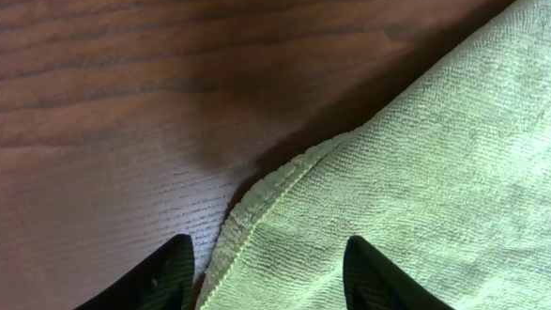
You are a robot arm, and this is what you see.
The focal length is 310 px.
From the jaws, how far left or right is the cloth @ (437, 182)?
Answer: Something like 8.9 cm to the right.
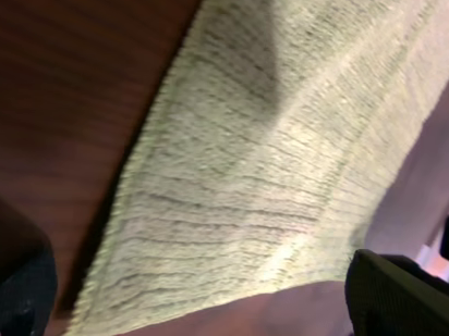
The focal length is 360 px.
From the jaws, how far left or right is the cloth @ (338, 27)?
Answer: Something like 6.1 cm to the right.
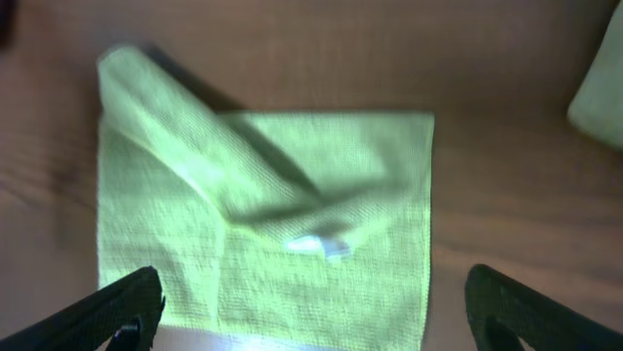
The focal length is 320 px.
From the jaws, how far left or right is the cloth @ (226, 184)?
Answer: Something like 6.4 cm to the left.
